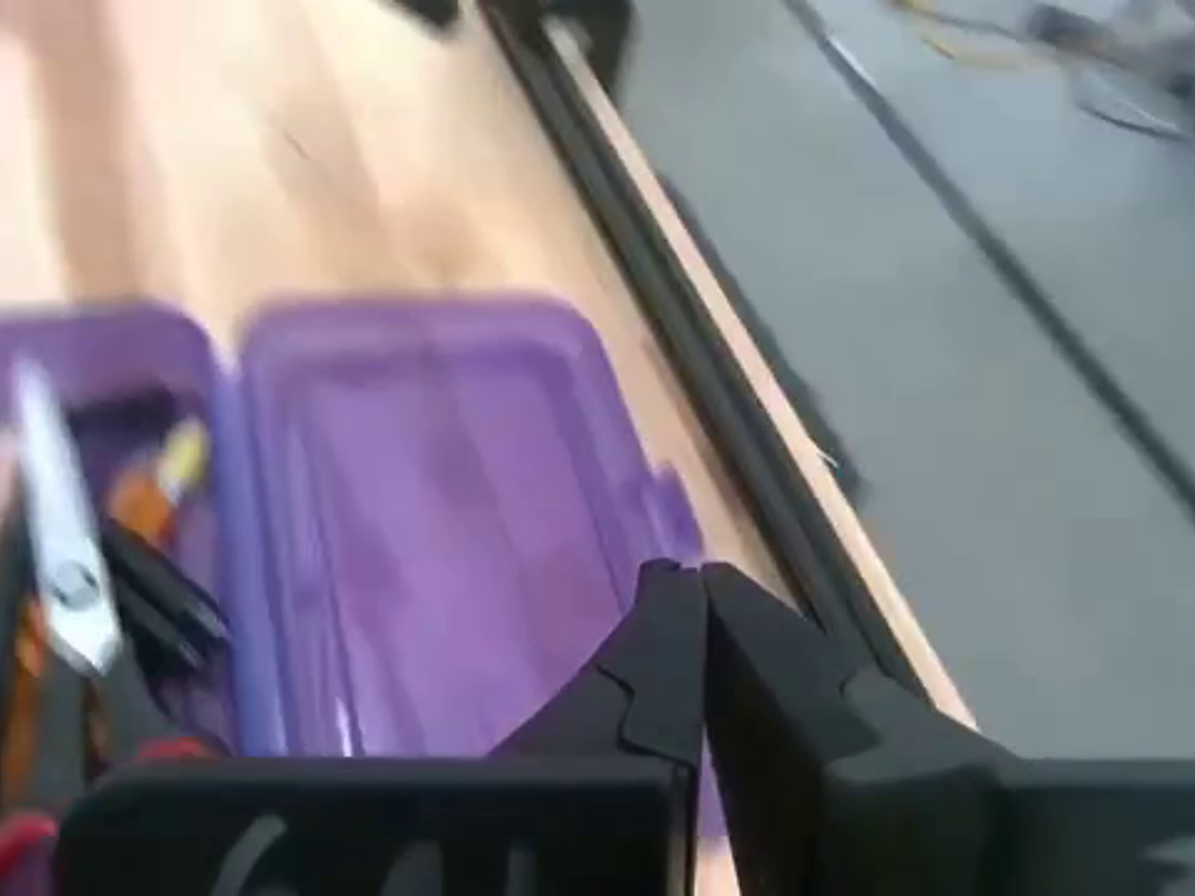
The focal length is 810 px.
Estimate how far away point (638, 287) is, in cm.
37.2
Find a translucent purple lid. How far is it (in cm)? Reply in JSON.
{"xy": [471, 508], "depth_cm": 30.3}
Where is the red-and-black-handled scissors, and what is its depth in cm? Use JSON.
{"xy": [88, 668], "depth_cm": 22.2}
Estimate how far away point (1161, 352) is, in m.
1.79
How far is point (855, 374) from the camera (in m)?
1.55
